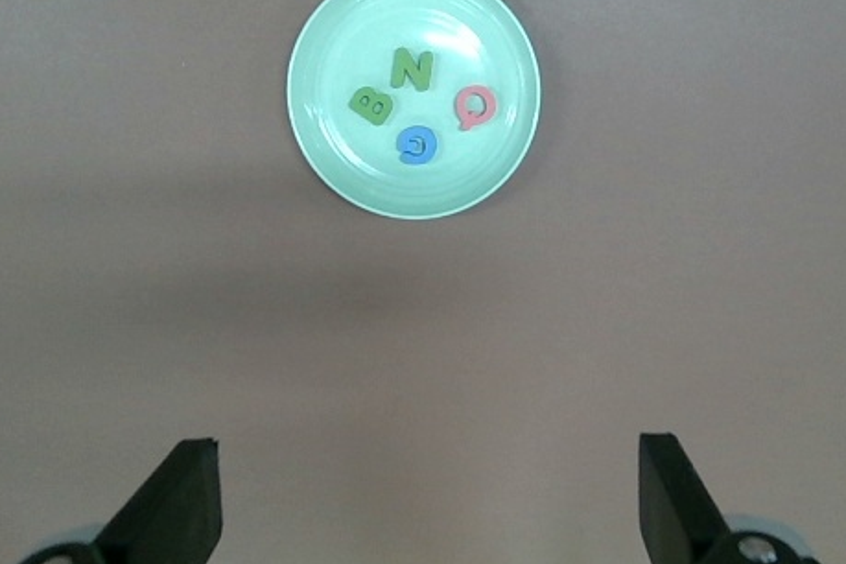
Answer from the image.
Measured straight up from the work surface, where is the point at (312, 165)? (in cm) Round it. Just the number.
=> 3
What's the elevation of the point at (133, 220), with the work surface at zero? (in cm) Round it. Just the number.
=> 0
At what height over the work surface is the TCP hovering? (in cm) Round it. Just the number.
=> 44
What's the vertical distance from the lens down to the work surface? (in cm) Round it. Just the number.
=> 59
